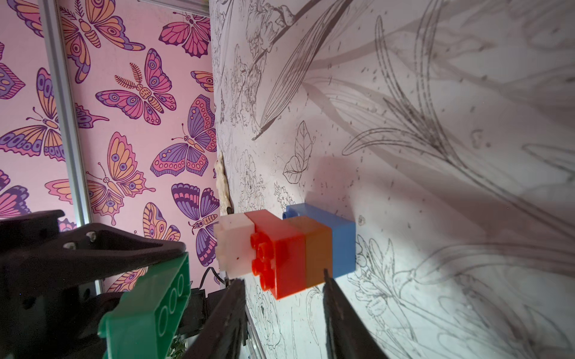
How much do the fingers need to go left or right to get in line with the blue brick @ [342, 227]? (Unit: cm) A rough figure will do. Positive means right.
4
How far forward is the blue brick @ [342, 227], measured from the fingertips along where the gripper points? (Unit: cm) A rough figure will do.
4
